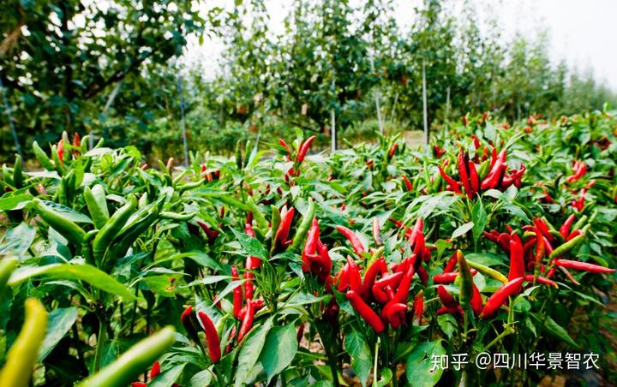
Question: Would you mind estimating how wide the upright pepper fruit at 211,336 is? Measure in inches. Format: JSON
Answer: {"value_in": 0.5}

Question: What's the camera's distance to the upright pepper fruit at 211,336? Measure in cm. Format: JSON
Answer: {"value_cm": 45.0}

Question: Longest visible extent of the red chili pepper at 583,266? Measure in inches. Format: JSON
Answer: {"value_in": 2.9}

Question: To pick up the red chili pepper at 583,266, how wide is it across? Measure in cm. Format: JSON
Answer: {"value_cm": 0.9}

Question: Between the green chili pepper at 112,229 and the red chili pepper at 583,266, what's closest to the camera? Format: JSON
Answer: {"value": "green chili pepper"}

